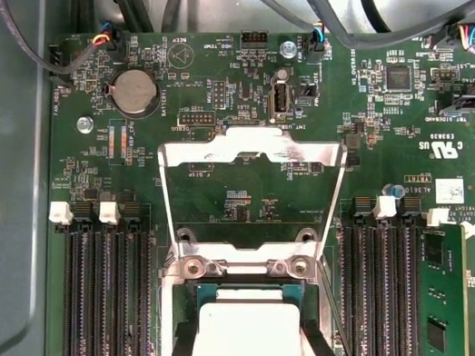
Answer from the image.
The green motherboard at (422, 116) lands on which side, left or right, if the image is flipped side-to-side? left
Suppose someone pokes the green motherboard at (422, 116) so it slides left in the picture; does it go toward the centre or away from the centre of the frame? toward the centre
